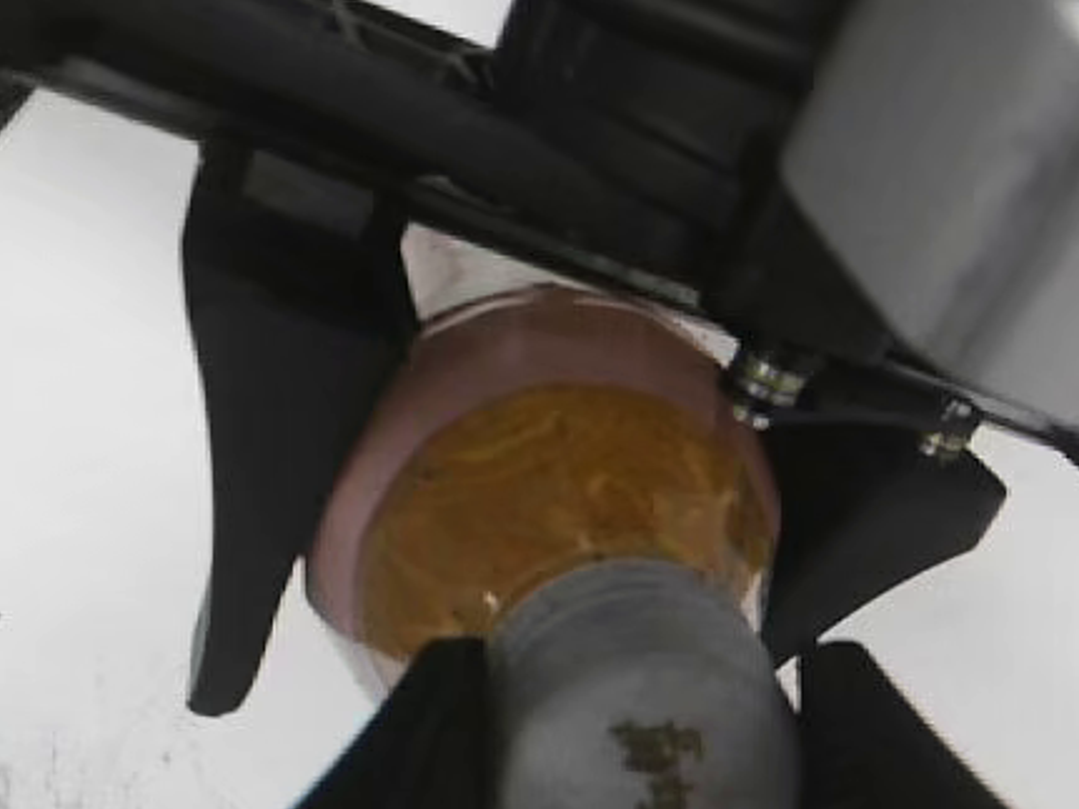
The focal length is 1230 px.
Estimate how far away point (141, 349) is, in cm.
29.3
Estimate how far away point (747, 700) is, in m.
0.106
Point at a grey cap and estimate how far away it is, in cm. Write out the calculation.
Location: (644, 717)
Opposite edges: (500, 748), (795, 735)
Size in the image = √((795 - 500)² + (748 - 735)²) = 295 px
Actual size ≈ 2.6 cm
Depth = focal length × actual size / size in the image = 1230 × 2.6 / 295 = 10.8 cm
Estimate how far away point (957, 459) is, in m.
0.166
